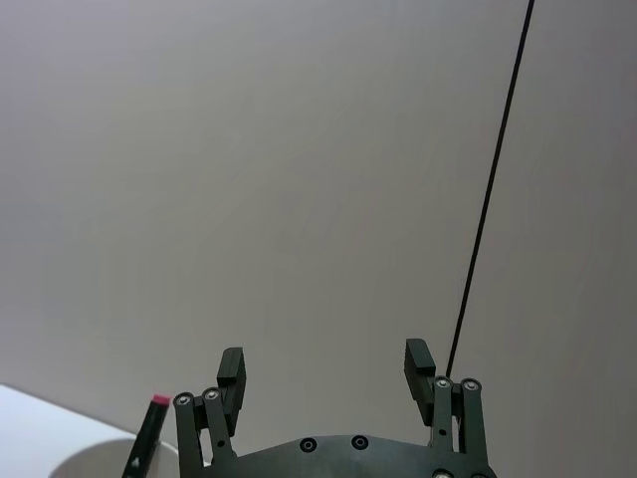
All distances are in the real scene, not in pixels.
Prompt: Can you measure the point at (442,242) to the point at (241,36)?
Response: 28.3 centimetres

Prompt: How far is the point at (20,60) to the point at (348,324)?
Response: 50.6 centimetres

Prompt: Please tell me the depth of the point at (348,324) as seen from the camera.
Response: 39.1 centimetres

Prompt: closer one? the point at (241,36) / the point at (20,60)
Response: The point at (241,36)

